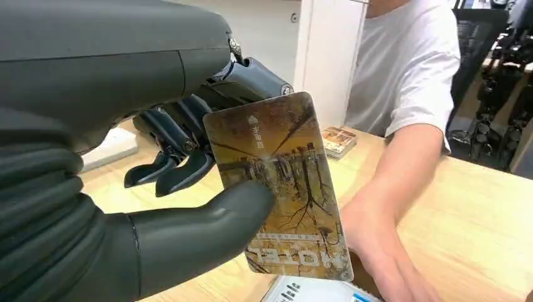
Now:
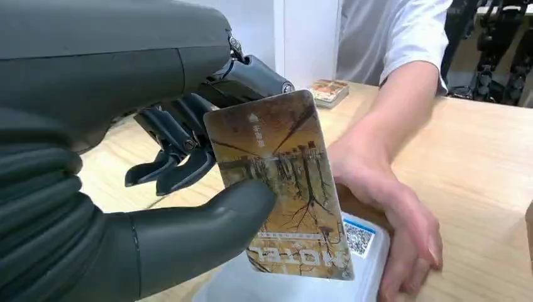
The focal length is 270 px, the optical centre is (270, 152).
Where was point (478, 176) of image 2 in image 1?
[478, 251]
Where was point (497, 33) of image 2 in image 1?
[497, 86]
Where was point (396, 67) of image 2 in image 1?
[403, 126]
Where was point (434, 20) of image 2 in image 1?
[440, 85]
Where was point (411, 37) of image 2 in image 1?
[418, 99]
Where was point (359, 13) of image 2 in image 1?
[370, 64]
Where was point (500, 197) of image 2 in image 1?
[499, 278]
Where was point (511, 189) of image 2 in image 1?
[511, 270]
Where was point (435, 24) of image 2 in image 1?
[442, 90]
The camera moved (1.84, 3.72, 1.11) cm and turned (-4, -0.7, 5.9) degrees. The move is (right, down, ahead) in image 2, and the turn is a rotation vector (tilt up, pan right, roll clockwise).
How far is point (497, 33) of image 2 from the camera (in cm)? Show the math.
Match in image 1: (497, 86)
Lens distortion: small
With the camera's turn undone = (497, 86) rotated by (4, 0.7, -5.9) degrees = (499, 41)
Shift in y = 41 − 33 = 8 px, too small to triangulate
Estimated depth ≈ 136.8 cm
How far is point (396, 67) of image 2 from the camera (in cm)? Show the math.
Match in image 1: (403, 126)
Lens distortion: small
With the camera's turn undone = (403, 126) rotated by (4, 0.7, -5.9) degrees = (404, 93)
Shift in y = 93 − 67 = 26 px
Pixels from centre = 93 − 152 = -59 px
Depth = (focal length × move down − pixels from centre × move ahead) ÷ shift = (270 × 3.72 − (-59) × 1.11) ÷ 26 = (1004.4 − (-65.49)) ÷ 26 = 1069.89 ÷ 26 = 41.1 cm
